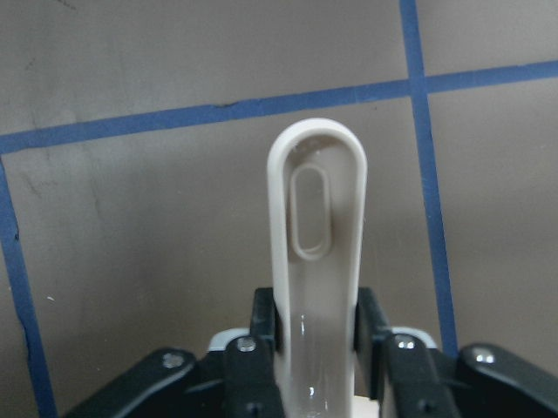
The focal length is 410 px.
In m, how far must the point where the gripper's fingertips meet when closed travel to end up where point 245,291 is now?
0.084

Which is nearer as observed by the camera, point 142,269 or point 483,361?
point 483,361

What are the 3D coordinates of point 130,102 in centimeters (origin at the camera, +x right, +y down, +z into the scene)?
(-8.5, -5.7, 22.2)

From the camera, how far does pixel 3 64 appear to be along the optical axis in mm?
214

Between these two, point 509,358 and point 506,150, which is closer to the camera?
point 509,358

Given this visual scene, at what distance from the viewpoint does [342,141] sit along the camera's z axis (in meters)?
0.125

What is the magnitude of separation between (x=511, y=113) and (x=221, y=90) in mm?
170

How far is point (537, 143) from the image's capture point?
0.244m

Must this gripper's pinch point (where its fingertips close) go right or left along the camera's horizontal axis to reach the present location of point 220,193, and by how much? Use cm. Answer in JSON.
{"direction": "left", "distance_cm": 4.9}

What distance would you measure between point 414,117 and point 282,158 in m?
0.139

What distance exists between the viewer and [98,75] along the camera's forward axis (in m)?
0.219

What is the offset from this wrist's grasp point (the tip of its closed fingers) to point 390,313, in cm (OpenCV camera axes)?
(5.1, 2.4, 8.4)

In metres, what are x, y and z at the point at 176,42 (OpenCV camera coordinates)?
(-0.060, -0.090, 0.222)

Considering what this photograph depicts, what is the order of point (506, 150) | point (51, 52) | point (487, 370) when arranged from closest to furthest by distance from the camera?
point (487, 370)
point (51, 52)
point (506, 150)

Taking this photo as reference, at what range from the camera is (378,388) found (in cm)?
11.9

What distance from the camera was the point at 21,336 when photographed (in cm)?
22.5

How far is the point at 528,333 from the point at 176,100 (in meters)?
0.253

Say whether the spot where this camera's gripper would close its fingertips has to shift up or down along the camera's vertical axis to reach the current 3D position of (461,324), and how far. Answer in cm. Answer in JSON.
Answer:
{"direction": "down", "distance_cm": 3.2}

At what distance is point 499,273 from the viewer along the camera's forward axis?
0.248 meters

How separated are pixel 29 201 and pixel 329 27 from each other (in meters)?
0.191

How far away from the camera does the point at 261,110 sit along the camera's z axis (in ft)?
0.749

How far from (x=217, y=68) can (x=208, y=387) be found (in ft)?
0.572

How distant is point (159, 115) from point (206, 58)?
0.040m

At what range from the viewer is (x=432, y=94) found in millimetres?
236

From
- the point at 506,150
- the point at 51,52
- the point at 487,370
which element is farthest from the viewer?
the point at 506,150

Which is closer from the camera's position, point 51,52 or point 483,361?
point 483,361

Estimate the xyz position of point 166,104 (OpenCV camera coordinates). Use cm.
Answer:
(-6.5, -5.7, 22.3)
